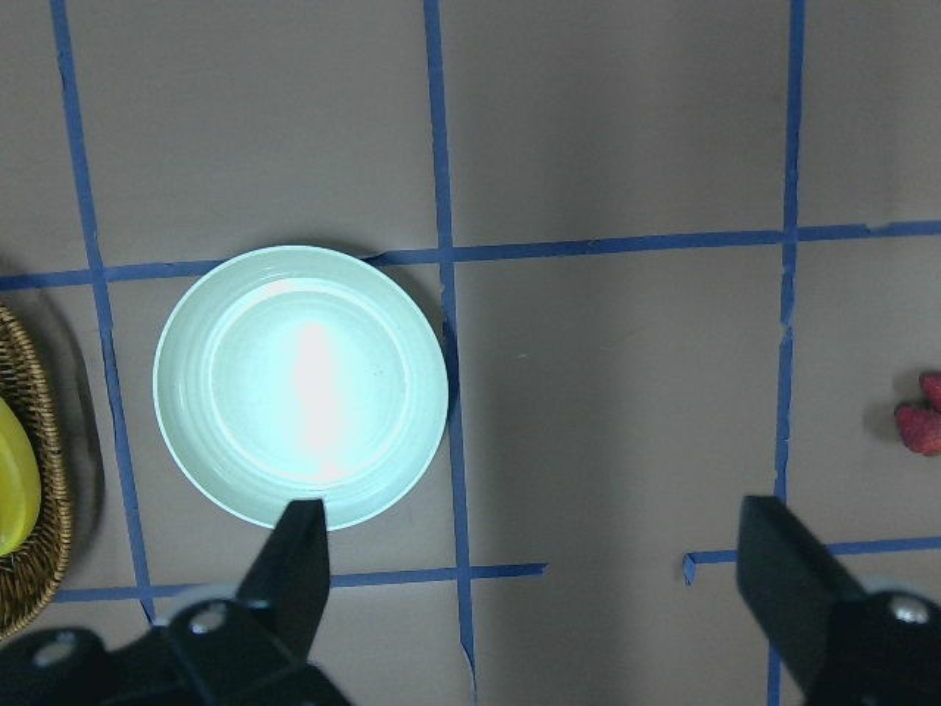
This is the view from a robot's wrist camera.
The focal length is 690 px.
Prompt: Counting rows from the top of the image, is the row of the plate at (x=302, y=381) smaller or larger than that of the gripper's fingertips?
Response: The row number is smaller for the plate at (x=302, y=381).

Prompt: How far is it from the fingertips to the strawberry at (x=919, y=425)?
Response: The gap from the gripper tips to the strawberry at (x=919, y=425) is around 440 millimetres.

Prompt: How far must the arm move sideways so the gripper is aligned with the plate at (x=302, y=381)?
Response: The left-right offset of the plate at (x=302, y=381) with respect to the end effector is 144 millimetres to the left.

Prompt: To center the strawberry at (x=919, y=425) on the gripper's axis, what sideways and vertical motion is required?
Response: The in-plane displacement from the gripper axis to the strawberry at (x=919, y=425) amounts to 290 millimetres to the right and 81 millimetres down.

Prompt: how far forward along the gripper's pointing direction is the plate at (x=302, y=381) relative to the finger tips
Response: The remaining forward travel before the fingers are even with the plate at (x=302, y=381) is 315 millimetres.

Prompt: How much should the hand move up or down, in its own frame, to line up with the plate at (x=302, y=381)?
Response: The gripper's vertical error to the plate at (x=302, y=381), expressed in its own frame, is 50 millimetres down.

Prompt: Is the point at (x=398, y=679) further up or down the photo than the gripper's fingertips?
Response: In the photo, the point at (x=398, y=679) appears further down.

